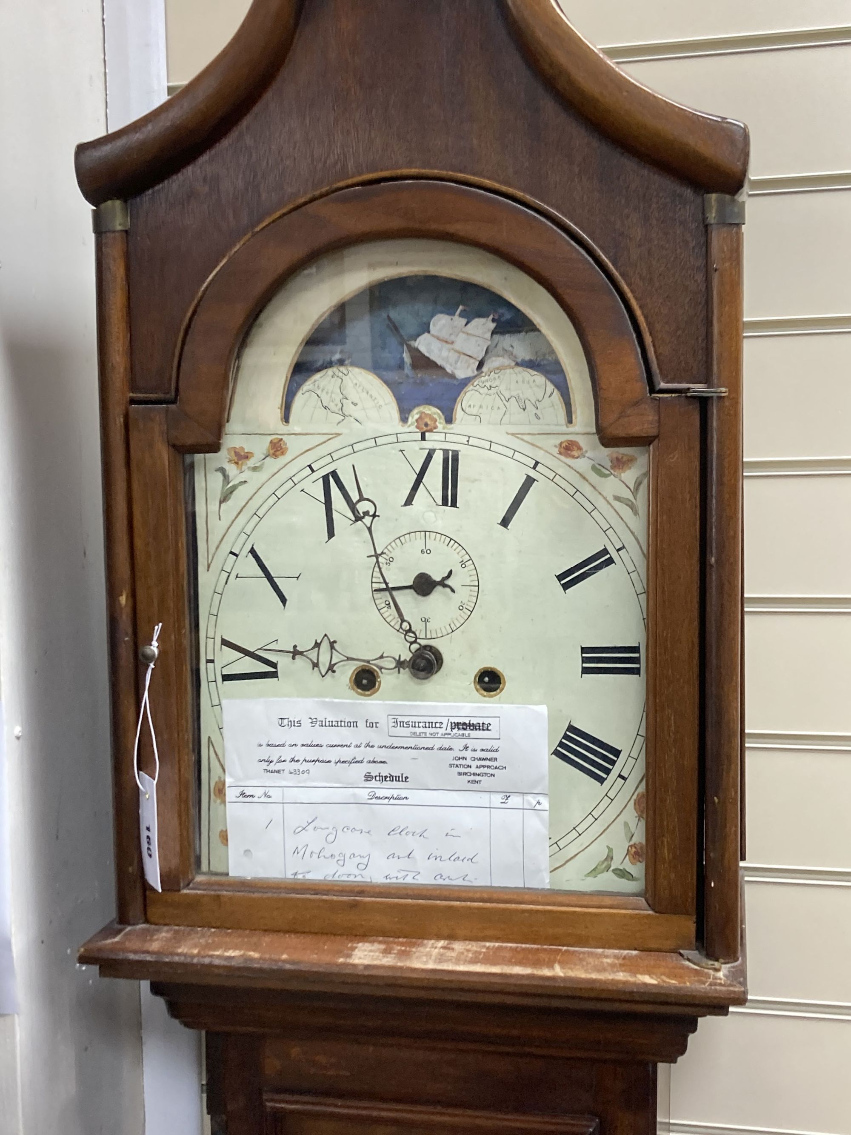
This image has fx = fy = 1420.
How long would a straight line from the clock door glass seen at [443, 531] to the handwritten note seen at [387, 791] be? No need to be exact. Roughly 0.18 m.
I want to know how far the handwritten note seen at [387, 791] is from the camera. No need to be exact. Roughly 0.93 m.
Between point [155, 820] and the seconds subdial seen at [427, 582], how far is it? No need to be exact. Roughly 0.24 m.
